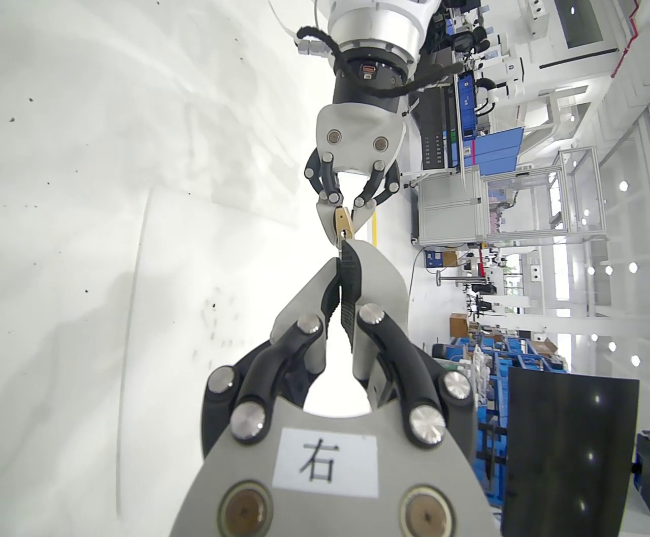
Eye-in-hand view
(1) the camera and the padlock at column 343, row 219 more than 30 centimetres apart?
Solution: no
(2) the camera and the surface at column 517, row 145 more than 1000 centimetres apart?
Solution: no
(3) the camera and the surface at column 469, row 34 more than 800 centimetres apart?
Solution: no
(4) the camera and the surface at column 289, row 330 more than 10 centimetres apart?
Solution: no
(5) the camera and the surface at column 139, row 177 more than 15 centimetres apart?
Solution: yes
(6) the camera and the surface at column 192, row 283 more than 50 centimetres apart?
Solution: no
